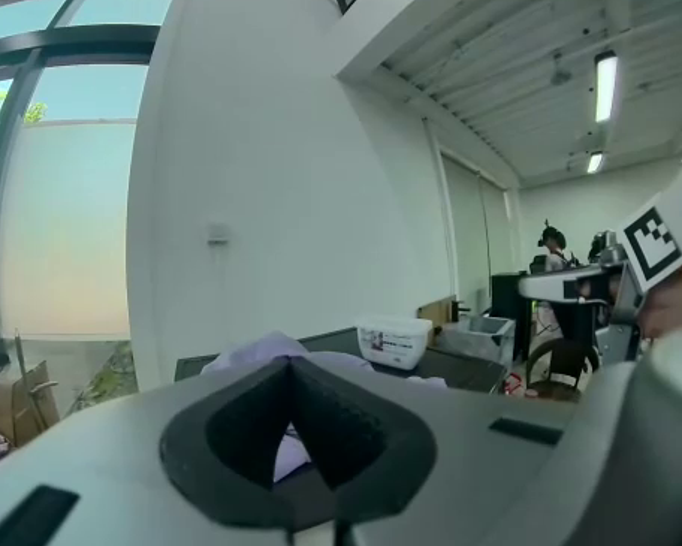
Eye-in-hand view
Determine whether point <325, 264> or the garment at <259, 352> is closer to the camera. garment at <259, 352>
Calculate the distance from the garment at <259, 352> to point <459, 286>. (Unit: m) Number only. 2.67
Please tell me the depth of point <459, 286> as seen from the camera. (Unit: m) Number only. 2.57
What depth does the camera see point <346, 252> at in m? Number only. 1.29
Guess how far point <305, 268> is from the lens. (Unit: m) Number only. 1.12
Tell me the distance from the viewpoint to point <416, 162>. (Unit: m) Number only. 1.82
